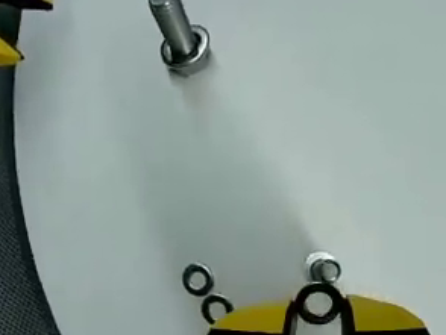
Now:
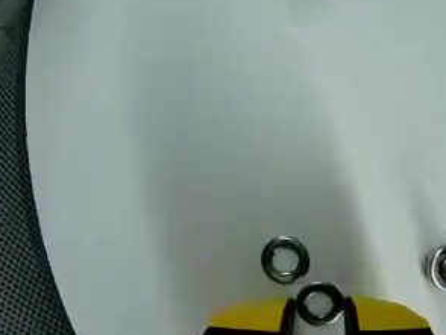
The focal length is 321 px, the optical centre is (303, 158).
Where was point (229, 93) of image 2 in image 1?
[156, 173]
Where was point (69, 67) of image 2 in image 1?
[49, 163]
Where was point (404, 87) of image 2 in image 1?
[272, 149]
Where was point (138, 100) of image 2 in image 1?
[100, 184]
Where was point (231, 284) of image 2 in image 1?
[172, 302]
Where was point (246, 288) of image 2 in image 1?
[182, 304]
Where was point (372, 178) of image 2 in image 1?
[254, 218]
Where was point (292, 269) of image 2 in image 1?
[208, 287]
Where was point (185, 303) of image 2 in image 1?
[145, 320]
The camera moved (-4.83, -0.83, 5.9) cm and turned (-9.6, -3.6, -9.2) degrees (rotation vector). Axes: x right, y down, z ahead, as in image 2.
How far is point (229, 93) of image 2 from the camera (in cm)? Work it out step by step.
In image 1: (156, 173)
Lens distortion: too large to triangulate
Estimated depth ≈ 13.7 cm
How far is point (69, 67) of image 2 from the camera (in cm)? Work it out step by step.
In image 1: (49, 163)
Lens distortion: too large to triangulate
Estimated depth ≈ 14.2 cm
